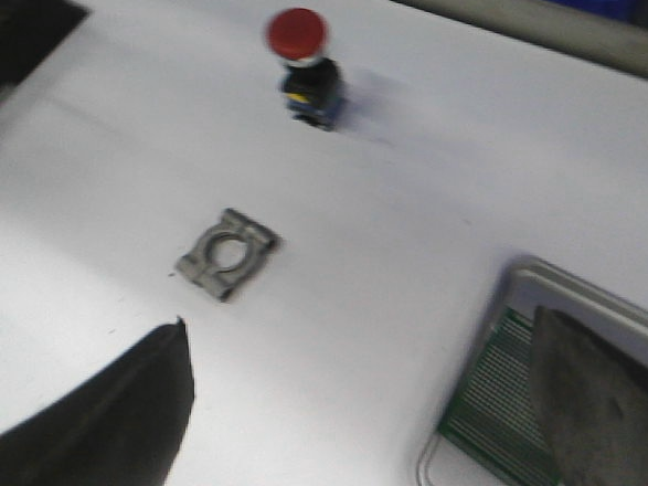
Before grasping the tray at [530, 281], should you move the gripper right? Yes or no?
Yes
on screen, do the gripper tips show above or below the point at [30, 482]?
Above
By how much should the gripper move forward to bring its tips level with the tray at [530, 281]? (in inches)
About 7.4 inches
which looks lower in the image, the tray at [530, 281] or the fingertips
The fingertips
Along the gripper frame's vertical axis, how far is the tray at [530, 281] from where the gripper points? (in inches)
3.2 inches down
